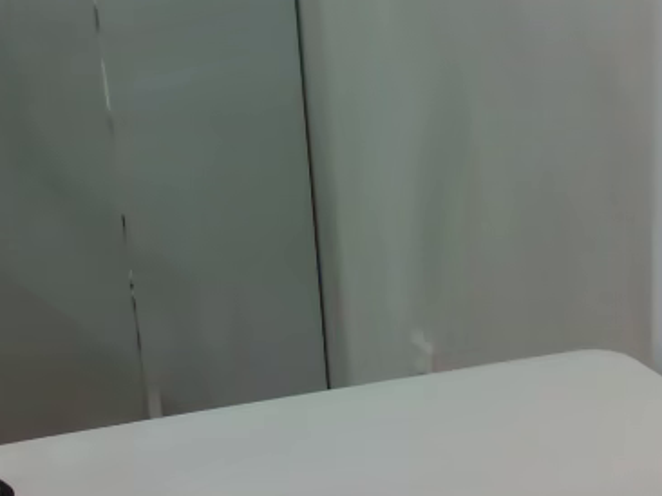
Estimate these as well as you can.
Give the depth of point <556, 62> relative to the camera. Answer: About 98 centimeters
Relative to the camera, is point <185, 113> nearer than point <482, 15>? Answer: Nope
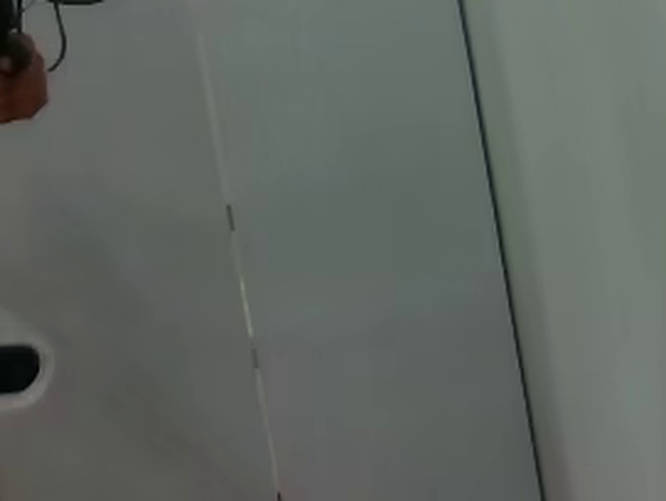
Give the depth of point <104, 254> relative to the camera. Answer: About 190 centimeters
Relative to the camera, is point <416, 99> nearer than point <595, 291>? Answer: Nope
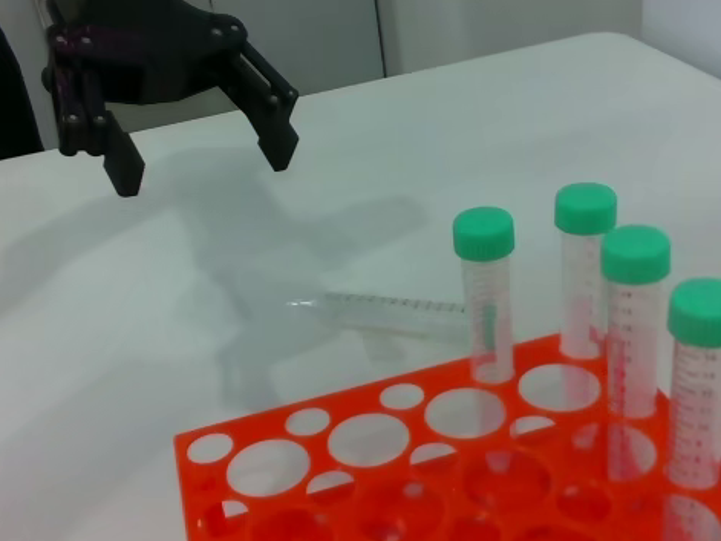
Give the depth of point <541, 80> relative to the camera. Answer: About 80 centimeters
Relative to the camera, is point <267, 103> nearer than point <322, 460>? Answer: Nope
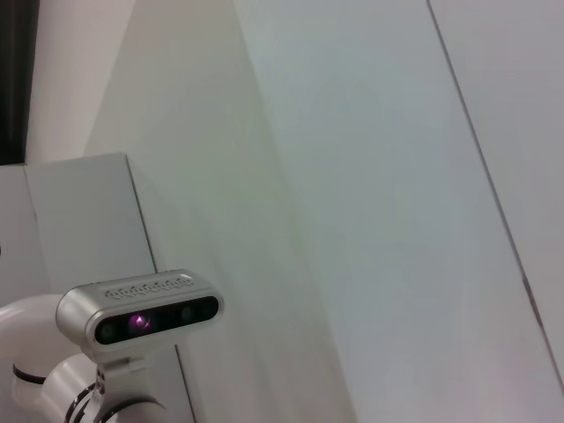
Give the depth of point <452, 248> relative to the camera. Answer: About 61 centimeters
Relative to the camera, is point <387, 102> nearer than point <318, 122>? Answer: Yep
